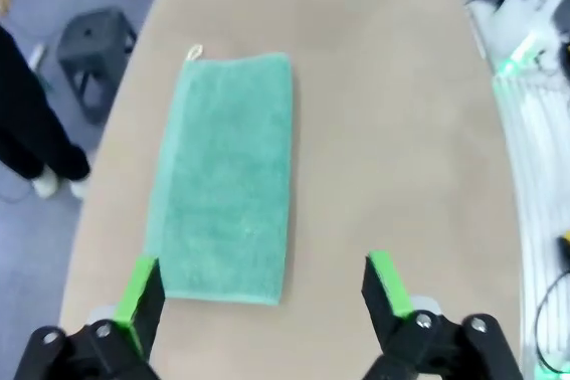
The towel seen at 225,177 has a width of 17.6 cm.
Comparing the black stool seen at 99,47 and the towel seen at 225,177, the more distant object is the black stool.
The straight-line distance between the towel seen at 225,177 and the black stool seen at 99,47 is 104.3 cm.
